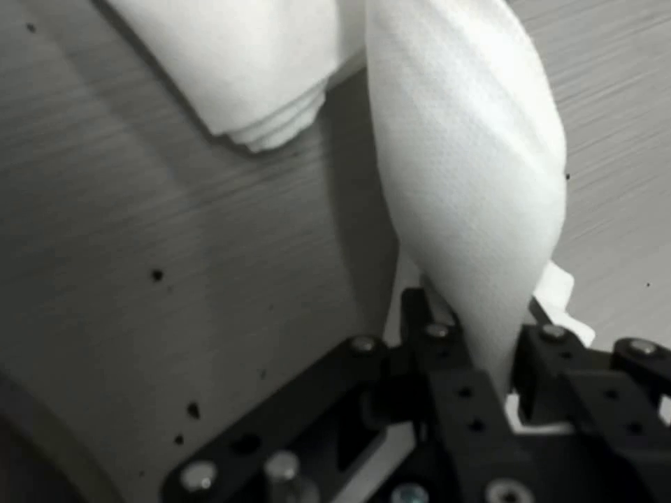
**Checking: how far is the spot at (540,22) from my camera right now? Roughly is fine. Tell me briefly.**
0.20 metres.

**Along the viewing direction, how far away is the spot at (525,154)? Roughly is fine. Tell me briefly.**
About 0.13 metres from the camera.

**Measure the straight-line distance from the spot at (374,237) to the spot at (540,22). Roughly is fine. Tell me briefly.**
Somewhere around 0.11 metres.

